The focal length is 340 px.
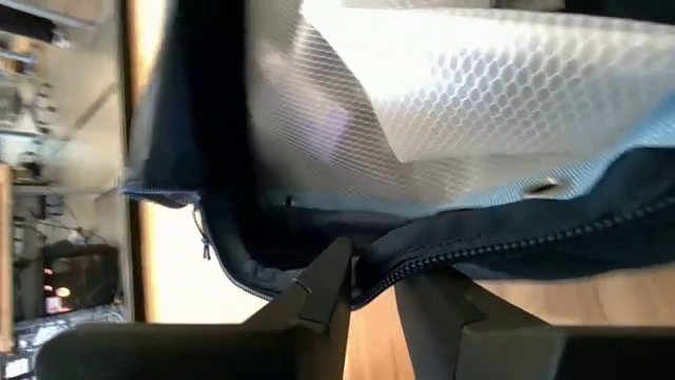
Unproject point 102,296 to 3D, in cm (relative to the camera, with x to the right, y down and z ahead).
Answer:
(-194.0, 84.1, 276.5)

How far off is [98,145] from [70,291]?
4.464 feet

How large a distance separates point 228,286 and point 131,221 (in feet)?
0.881

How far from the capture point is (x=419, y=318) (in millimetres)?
75

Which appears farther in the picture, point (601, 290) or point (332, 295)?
point (601, 290)

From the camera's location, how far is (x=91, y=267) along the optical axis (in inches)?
107.98

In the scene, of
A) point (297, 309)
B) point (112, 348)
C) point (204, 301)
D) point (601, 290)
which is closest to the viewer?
point (112, 348)

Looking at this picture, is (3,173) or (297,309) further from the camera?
(3,173)

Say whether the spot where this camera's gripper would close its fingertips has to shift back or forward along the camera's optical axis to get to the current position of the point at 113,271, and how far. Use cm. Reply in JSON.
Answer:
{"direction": "forward", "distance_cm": 273.3}

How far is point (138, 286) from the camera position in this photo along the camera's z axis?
54.1cm

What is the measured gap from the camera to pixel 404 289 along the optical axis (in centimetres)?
8.4

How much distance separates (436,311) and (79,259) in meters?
3.413

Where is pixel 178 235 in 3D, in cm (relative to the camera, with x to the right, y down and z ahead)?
(-22.5, 6.0, 47.6)

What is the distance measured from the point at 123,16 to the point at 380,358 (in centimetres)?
69.2

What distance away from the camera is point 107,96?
10.124 feet

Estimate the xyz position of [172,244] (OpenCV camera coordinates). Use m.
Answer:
(-0.240, 0.073, 0.487)

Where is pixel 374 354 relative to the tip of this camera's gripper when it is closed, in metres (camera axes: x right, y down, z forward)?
(0.017, 0.104, 0.150)

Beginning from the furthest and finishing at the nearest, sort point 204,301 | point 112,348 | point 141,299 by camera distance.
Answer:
point 141,299, point 204,301, point 112,348

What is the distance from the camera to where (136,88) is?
0.573 m

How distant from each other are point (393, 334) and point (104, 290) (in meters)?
3.285

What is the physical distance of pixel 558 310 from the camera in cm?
18.8

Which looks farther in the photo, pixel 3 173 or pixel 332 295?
pixel 3 173

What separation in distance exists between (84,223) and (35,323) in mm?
1176

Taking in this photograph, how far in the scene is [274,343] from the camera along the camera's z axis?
0.110 ft

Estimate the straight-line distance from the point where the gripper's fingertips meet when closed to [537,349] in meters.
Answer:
0.071

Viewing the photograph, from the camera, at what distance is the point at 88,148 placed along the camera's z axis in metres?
3.363

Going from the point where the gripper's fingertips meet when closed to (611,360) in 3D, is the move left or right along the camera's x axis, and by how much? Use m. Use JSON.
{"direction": "right", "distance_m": 0.018}
